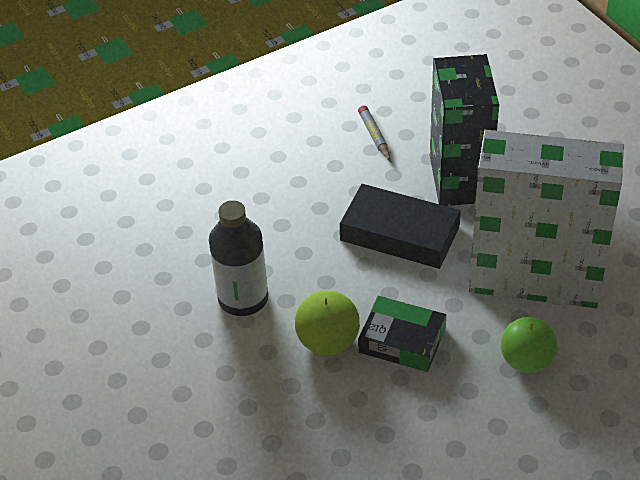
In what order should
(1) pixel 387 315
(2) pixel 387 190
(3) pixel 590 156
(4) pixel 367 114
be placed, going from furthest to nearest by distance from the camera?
(4) pixel 367 114 > (2) pixel 387 190 > (1) pixel 387 315 > (3) pixel 590 156

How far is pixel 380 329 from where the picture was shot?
57.12 inches

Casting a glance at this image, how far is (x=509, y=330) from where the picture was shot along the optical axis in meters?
1.42

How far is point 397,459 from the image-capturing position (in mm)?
1367

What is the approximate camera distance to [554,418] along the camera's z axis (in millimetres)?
1394

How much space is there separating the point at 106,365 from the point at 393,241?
37.5 centimetres

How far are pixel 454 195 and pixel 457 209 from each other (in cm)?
3.9

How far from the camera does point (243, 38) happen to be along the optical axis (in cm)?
297.1

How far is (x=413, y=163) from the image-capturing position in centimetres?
166.9

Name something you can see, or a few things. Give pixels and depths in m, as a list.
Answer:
- bottle (238, 261): 1.434 m
- box (400, 225): 1.552 m

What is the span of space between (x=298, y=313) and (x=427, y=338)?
0.15 m

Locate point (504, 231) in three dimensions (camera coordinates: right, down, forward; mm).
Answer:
(209, -10, 1427)

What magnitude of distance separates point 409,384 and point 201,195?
400 mm

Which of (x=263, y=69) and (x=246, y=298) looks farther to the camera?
(x=263, y=69)

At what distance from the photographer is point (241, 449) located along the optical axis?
54.46 inches

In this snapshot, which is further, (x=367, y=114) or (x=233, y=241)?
(x=367, y=114)

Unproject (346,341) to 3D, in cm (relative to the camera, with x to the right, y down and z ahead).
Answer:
(3.0, 11.5, 142.9)

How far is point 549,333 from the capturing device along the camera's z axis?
1.41 meters
